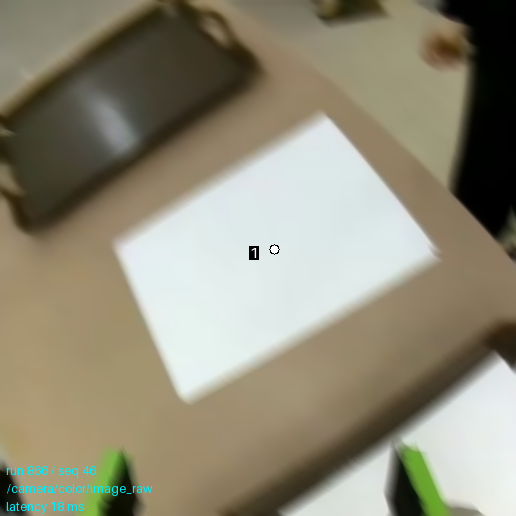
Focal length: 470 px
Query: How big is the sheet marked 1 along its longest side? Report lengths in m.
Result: It's 0.301 m long.
